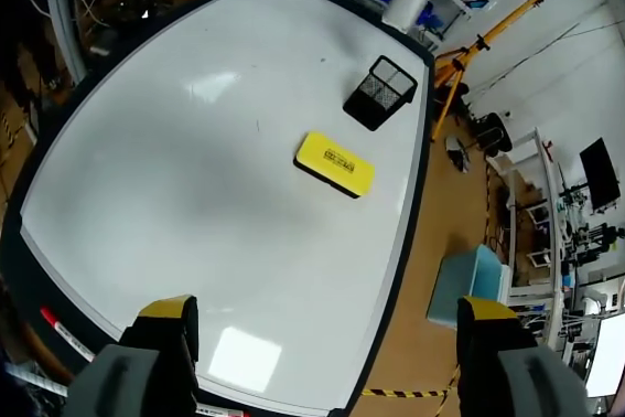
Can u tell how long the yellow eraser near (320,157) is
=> About 110 millimetres
